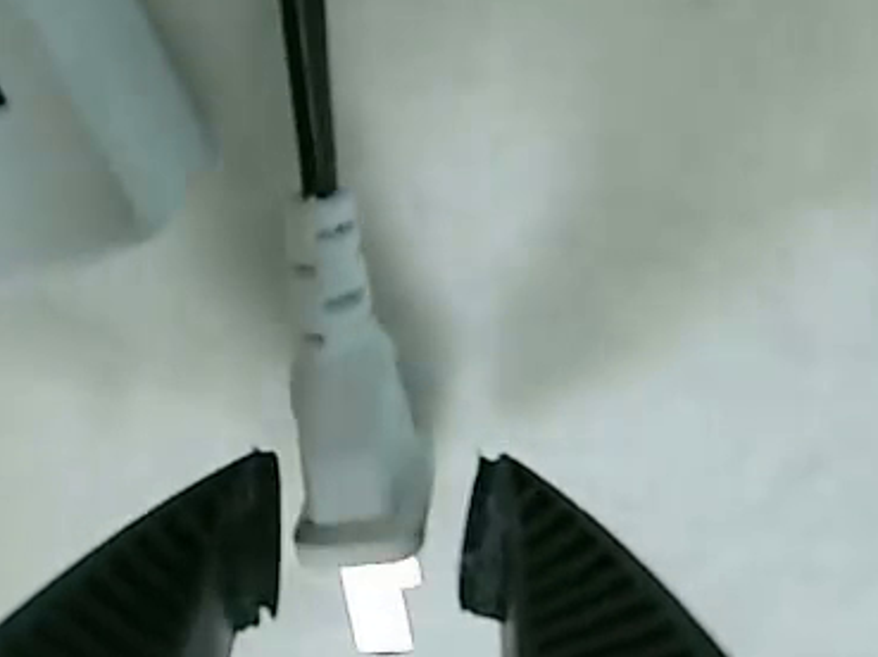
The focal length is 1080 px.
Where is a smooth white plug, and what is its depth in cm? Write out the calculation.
Pixel: (367, 462)
Opposite edges: (354, 200), (365, 562)
Span in pixels = sqrt((365 - 354)^2 + (562 - 200)^2) = 362 px
Actual span ≈ 4.1 cm
Depth = focal length * actual span / span in pixels = 1080 * 4.1 / 362 = 12.2 cm
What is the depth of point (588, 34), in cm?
10.8
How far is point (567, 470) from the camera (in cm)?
13.6
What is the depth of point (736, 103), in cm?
11.0
